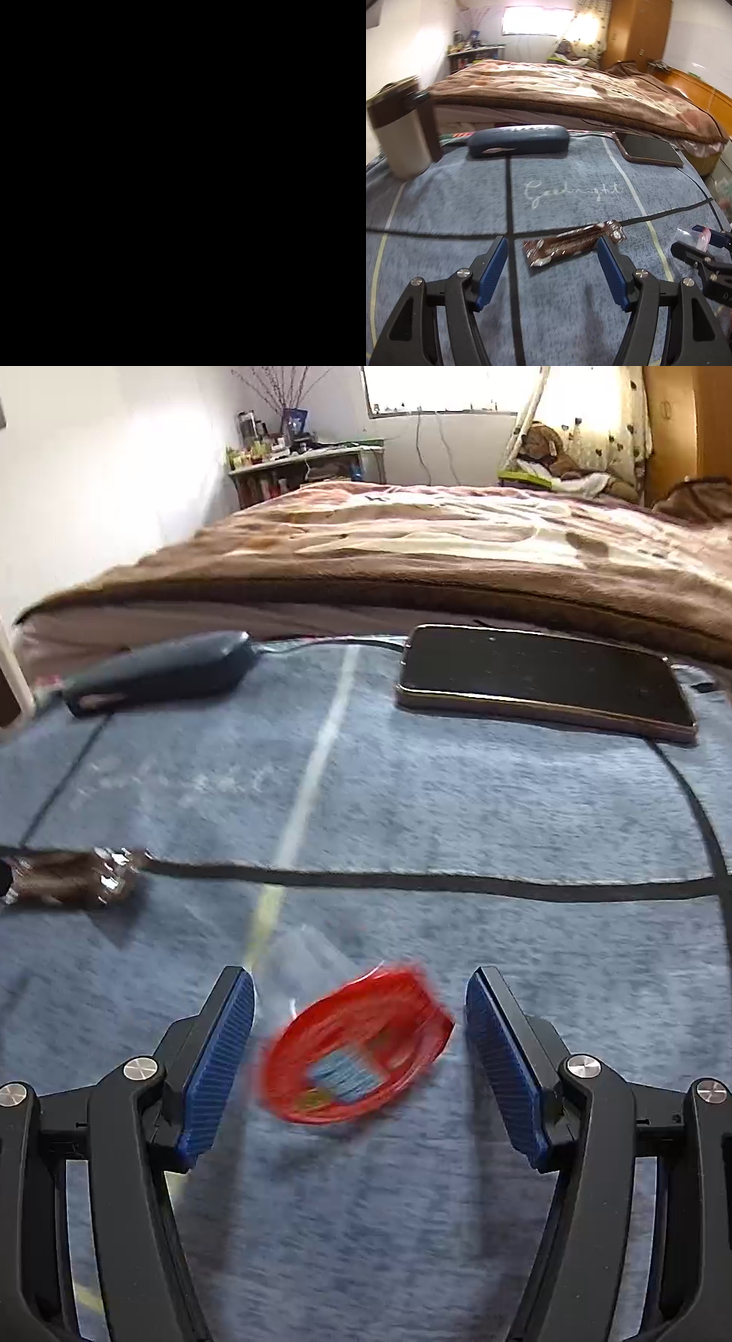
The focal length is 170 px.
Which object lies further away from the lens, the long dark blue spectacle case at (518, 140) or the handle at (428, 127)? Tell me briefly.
The long dark blue spectacle case.
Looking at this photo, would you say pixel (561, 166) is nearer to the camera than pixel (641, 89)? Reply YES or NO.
YES
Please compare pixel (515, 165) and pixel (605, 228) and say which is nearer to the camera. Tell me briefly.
Going with pixel (605, 228).
